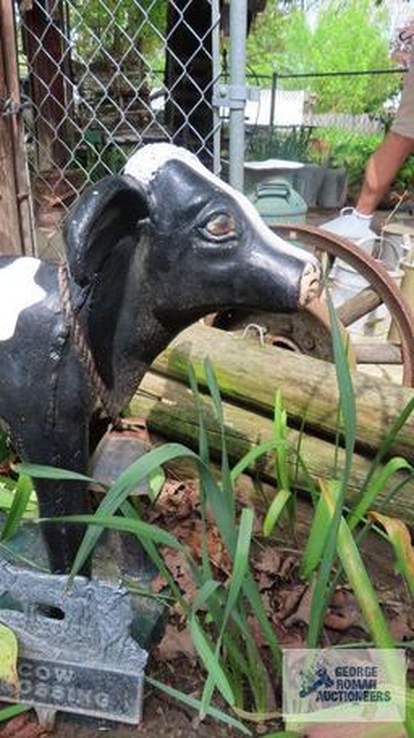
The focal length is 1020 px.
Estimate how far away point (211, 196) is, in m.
2.550
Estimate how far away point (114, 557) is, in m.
3.153
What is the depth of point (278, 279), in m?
2.521
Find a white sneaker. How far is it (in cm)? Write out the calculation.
Pixel: (351, 225)
Edges: (321, 224), (374, 233)
Span in the image = √((374 - 321)² + (233 - 224)²) = 54 px
Physical span ≈ 26.0 cm
Distance from the camera = focal length × physical span / span in the image = 1020 × 26.0 / 54 = 491.1 cm
